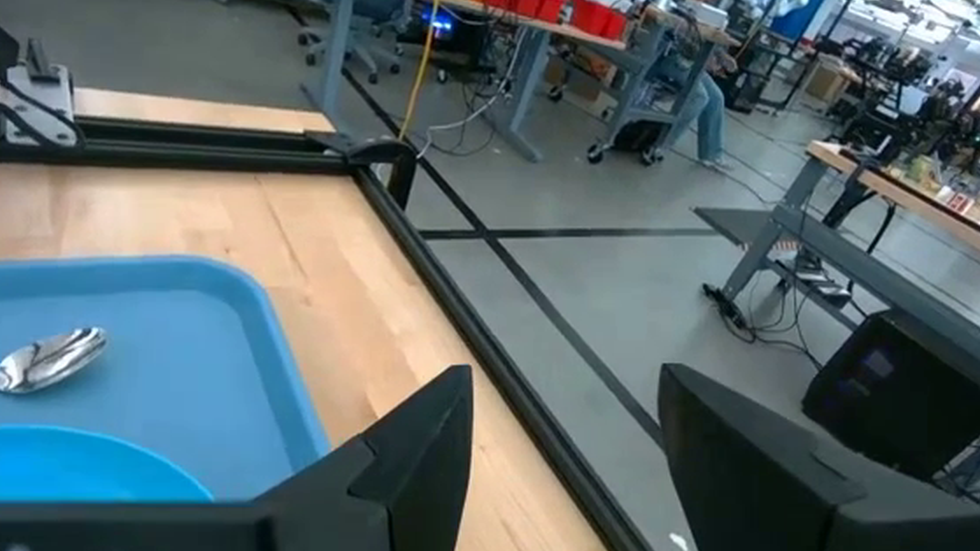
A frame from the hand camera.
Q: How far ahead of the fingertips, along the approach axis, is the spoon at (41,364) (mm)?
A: approx. 216 mm
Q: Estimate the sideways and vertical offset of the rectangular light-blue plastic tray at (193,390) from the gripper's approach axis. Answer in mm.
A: left: 227 mm, down: 145 mm
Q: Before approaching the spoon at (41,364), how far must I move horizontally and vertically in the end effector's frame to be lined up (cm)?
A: left: 30.4 cm, down: 11.2 cm
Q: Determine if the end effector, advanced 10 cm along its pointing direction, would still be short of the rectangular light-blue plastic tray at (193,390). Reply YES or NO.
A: YES
